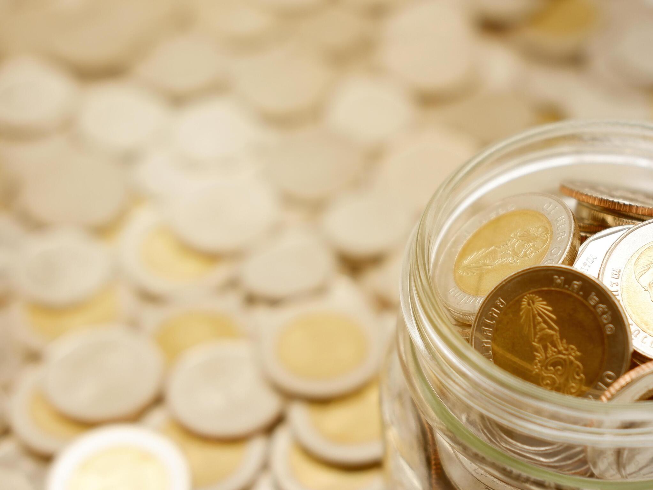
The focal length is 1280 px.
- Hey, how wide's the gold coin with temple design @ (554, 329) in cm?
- 2.5 cm
